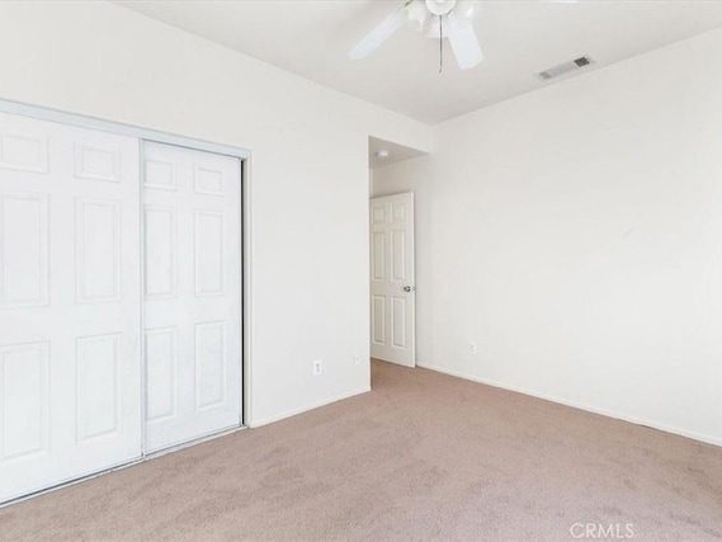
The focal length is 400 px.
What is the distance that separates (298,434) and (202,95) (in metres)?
2.36

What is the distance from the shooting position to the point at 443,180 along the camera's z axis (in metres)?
4.20

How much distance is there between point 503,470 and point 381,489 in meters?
0.72

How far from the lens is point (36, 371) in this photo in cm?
214

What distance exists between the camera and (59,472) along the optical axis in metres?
2.20

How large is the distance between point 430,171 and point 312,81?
5.36 ft

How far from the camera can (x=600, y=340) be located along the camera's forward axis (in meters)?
3.07

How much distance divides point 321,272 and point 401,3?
1.94 m

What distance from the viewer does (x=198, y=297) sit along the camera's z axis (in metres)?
2.74

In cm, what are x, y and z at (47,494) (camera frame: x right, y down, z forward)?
(-159, 114, 211)

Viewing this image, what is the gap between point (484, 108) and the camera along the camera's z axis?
3.80 m

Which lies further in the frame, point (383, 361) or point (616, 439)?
point (383, 361)

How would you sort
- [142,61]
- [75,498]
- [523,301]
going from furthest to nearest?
[523,301]
[142,61]
[75,498]

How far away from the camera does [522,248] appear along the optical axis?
3556 mm

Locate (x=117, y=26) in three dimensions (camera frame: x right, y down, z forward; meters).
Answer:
(-1.39, -1.40, 2.35)

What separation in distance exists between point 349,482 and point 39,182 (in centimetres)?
225

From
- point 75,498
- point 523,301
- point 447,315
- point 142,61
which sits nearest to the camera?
point 75,498

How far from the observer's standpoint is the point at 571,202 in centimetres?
322

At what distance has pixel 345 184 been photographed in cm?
351

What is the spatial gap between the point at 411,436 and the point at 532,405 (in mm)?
1196

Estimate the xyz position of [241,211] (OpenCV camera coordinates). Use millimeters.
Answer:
(-856, -431, 2940)

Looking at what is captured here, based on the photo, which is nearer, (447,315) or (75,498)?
(75,498)

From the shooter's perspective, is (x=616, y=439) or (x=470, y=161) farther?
(x=470, y=161)
